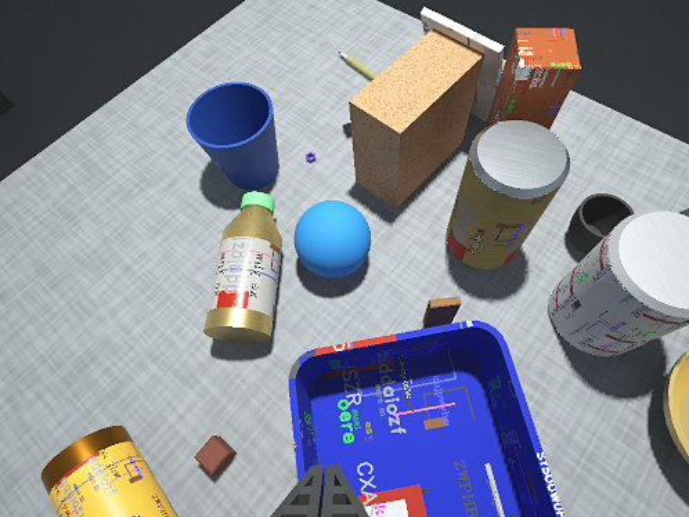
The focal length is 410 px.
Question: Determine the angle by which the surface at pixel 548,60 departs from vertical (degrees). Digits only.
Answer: 89

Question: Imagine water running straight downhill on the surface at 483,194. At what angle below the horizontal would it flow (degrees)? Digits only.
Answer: 90

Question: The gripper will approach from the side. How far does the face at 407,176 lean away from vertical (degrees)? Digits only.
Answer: 0

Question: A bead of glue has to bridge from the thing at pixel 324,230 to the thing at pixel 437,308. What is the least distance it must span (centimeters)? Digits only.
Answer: 7

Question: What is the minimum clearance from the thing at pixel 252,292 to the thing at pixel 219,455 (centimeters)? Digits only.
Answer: 7

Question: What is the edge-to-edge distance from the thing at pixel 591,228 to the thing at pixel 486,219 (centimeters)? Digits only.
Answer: 4

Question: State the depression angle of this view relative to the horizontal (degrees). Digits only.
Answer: 64

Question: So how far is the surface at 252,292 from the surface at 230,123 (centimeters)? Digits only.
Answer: 19

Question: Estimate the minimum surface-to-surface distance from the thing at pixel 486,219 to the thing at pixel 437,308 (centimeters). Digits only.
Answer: 5

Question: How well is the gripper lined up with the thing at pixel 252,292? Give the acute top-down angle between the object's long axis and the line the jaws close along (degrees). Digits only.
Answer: 87

